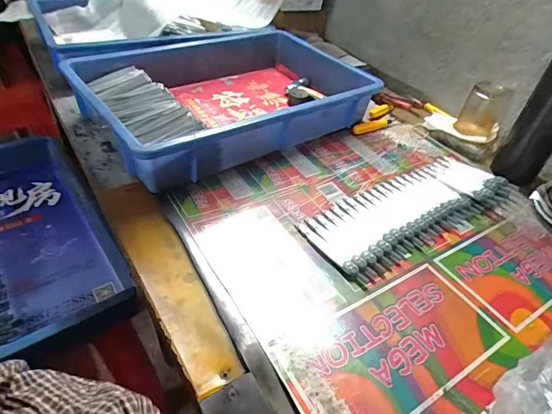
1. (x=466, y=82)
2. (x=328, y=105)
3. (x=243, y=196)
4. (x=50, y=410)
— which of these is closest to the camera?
(x=50, y=410)

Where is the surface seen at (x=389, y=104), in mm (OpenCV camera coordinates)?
(213, -193, 707)

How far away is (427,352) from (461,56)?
53.9 centimetres

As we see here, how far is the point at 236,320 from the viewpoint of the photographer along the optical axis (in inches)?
13.78

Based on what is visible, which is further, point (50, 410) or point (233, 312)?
point (233, 312)

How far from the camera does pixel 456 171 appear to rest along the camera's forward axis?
575mm

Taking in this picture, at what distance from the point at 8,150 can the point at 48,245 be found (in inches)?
8.36

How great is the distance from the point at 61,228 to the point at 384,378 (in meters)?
0.556

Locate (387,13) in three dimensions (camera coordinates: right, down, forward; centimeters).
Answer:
(22.6, -39.5, 76.4)

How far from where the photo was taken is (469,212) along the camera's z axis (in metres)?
0.506

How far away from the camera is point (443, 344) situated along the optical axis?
0.363m

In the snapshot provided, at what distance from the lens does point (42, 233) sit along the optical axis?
2.022 feet

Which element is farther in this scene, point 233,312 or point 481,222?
point 481,222

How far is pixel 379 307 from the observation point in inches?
15.27

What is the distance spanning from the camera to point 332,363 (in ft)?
1.100

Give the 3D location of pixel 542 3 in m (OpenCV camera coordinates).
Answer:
(0.384, -0.293, 0.539)

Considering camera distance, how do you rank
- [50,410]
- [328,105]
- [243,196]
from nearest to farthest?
[50,410] → [243,196] → [328,105]

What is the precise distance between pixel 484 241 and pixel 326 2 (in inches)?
24.04

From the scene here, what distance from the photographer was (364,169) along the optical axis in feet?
1.861

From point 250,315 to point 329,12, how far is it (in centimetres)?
72.5

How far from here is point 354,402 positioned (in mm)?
312

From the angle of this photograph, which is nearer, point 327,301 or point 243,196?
point 327,301

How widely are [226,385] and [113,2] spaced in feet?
2.652
